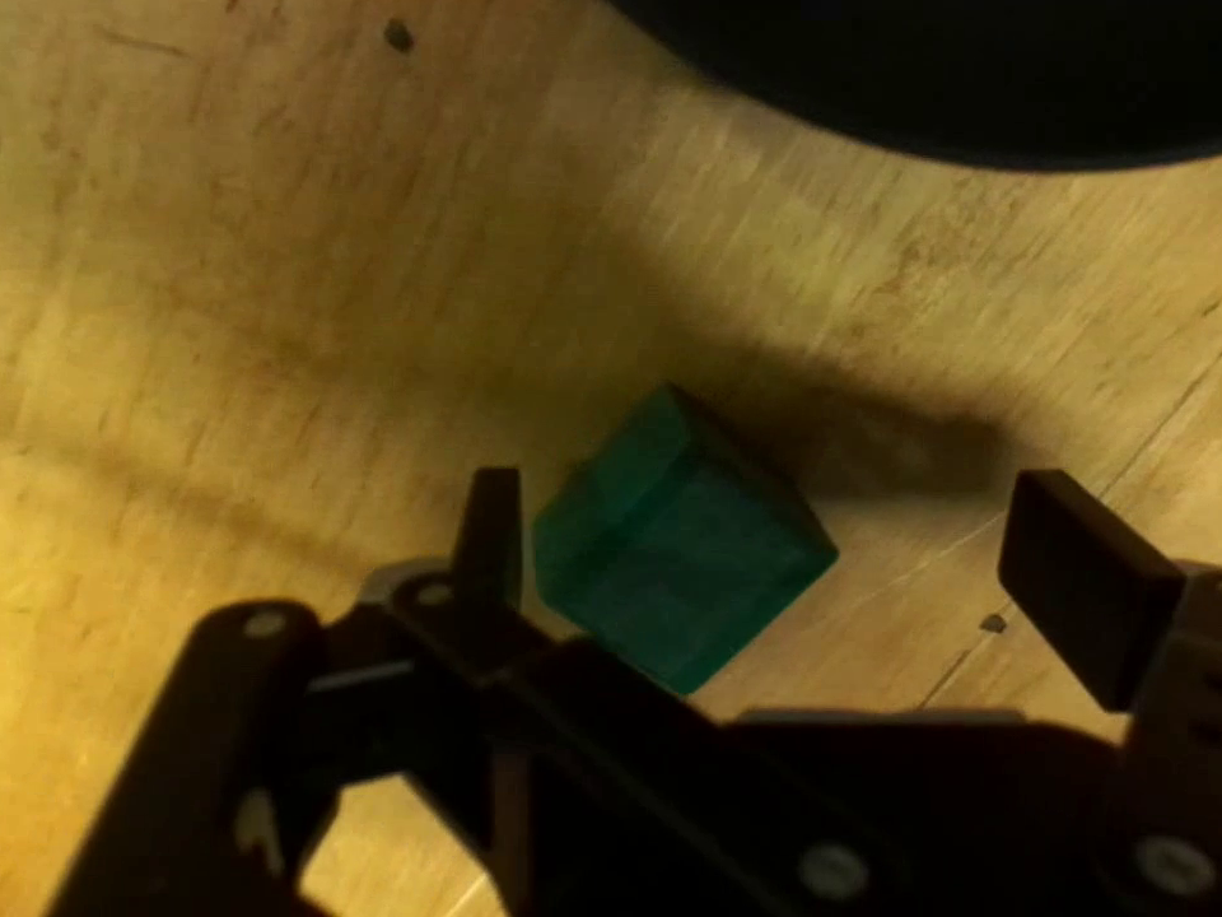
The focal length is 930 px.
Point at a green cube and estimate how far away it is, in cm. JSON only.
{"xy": [686, 561], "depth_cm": 14.7}
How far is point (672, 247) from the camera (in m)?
0.160
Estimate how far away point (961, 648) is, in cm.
19.4
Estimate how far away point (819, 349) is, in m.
0.168
